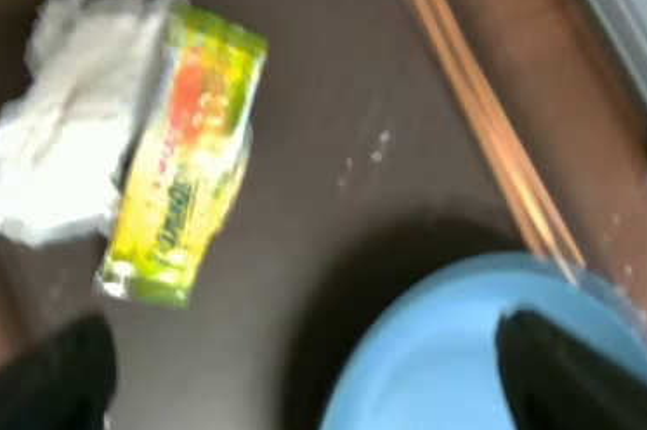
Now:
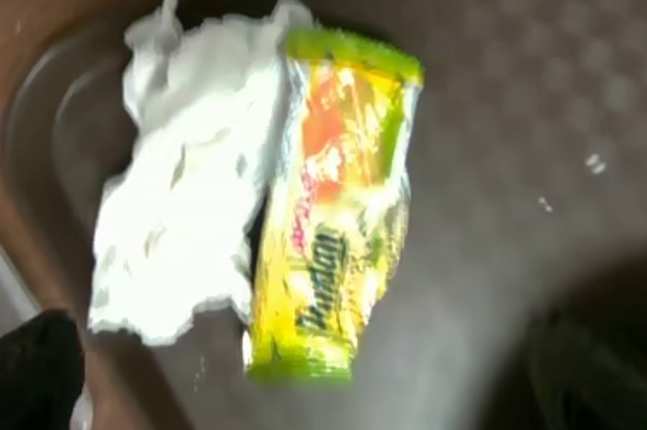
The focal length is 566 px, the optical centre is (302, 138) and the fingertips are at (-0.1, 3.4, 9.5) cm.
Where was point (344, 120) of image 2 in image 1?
[207, 78]
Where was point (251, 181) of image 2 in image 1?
[129, 120]
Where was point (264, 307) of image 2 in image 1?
[122, 234]
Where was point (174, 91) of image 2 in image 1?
[78, 37]
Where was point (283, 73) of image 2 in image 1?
[165, 38]
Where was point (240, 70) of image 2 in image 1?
[131, 31]
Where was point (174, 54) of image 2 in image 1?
[81, 10]
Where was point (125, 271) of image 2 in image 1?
[9, 178]
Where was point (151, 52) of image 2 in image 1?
[63, 4]
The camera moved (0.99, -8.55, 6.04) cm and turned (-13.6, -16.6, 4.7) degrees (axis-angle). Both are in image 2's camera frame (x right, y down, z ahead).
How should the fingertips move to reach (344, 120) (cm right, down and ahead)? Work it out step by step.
Same point in image 1: (207, 78)
Lens distortion: small
With the camera's turn undone = (207, 78) rotated by (13.6, 16.6, -4.7) degrees = (362, -62)
Disparity in y = -62 − 120 = -182 px
Pixels from centre = -62 − 138 = -200 px
Depth = (focal length × move down − pixels from centre × move ahead) / disparity = (566 × (-8.55) − (-200) × 6.04) / (-182) = (-4839.3 − (-1208)) / (-182) = -3631.3 / (-182) = 20.0 cm
Right of the camera = (x − centre x) × depth / focal length = (344 − 302) × 20.0 / 566 = 1.5 cm
Down from the camera = (y − centre y) × depth / focal length = (120 − 138) × 20.0 / 566 = -0.6 cm
From the fingertips = (right, down, depth) − fingertips = (1.5, -0.6, 20.0) − (-0.1, 3.4, 9.5) = (1.6, -4.0, 10.5) cm
Would closing now pinch that exact spot? no
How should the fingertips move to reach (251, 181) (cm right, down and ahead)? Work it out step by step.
Same point in image 1: (129, 120)
Lens distortion: small
With the camera's turn undone = (129, 120) rotated by (13.6, 16.6, -4.7) degrees = (289, -7)
Disparity in y = -7 − 181 = -188 px
Pixels from centre = -7 − 138 = -145 px
Depth = (focal length × move down − pixels from centre × move ahead) / disparity = (566 × (-8.55) − (-145) × 6.04) / (-188) = (-4839.3 − (-875.8)) / (-188) = -3963.5 / (-188) = 21.1 cm
Right of the camera = (x − centre x) × depth / focal length = (251 − 302) × 21.1 / 566 = -1.9 cm
Down from the camera = (y − centre y) × depth / focal length = (181 − 138) × 21.1 / 566 = 1.6 cm
From the fingertips = (right, down, depth) − fingertips = (-1.9, 1.6, 21.1) − (-0.1, 3.4, 9.5) = (-1.8, -1.8, 11.6) cm
Would closing now pinch that exact spot? no
